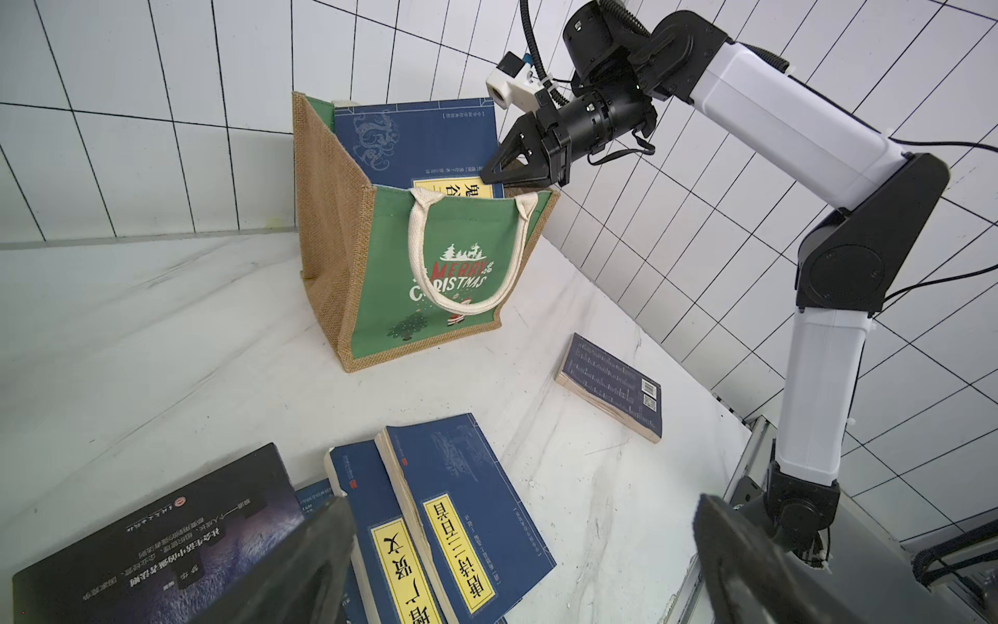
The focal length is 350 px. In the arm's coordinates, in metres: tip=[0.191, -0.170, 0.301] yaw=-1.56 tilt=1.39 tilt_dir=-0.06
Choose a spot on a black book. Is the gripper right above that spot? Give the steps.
Black book: pixel (161, 541)
Spot straight below the gripper: below the picture
Gap right in the picture ≈ -0.164 m
Gap up in the picture ≈ 0.056 m
Picture right, in the arm's axes = (cos(yaw), sin(yaw)) = (cos(-1.56), sin(-1.56)) = (0.011, -1.000)
Picture up, in the arm's axes = (-sin(yaw), cos(yaw)) = (1.000, 0.011)
Move = gap right × picture right + gap up × picture up = -0.164 × (0.011, -1.000) + 0.056 × (1.000, 0.011) = (0.054, 0.165) m
Goal = tip + move = (0.191, -0.170) + (0.054, 0.165) = (0.245, -0.005) m
Length of the move = √(0.054² + 0.165²) = 0.174 m
Lined up (within 0.02 m)? 0.174 ≥ 0.02, so no
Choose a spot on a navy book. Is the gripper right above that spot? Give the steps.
Navy book: pixel (422, 140)
Spot straight below the gripper: below the picture
Gap right in the picture ≈ -0.100 m
Gap up in the picture ≈ 0.384 m
Picture right, in the arm's axes = (cos(yaw), sin(yaw)) = (cos(-1.56), sin(-1.56)) = (0.011, -1.000)
Picture up, in the arm's axes = (-sin(yaw), cos(yaw)) = (1.000, 0.011)
Move = gap right × picture right + gap up × picture up = -0.100 × (0.011, -1.000) + 0.384 × (1.000, 0.011) = (0.383, 0.104) m
Goal = tip + move = (0.191, -0.170) + (0.383, 0.104) = (0.574, -0.066) m
Length of the move = √(0.383² + 0.104²) = 0.397 m
Lined up (within 0.02 m)? 0.397 ≥ 0.02, so no
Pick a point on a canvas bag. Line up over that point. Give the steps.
Canvas bag: pixel (389, 303)
Spot straight below the gripper: below the picture
Gap right in the picture ≈ -0.082 m
Gap up in the picture ≈ 0.279 m
Picture right, in the arm's axes = (cos(yaw), sin(yaw)) = (cos(-1.56), sin(-1.56)) = (0.011, -1.000)
Picture up, in the arm's axes = (-sin(yaw), cos(yaw)) = (1.000, 0.011)
Move = gap right × picture right + gap up × picture up = -0.082 × (0.011, -1.000) + 0.279 × (1.000, 0.011) = (0.278, 0.085) m
Goal = tip + move = (0.191, -0.170) + (0.278, 0.085) = (0.469, -0.085) m
Length of the move = √(0.278² + 0.085²) = 0.291 m
Lined up already (within 0.02 m)? 0.291 ≥ 0.02, so no
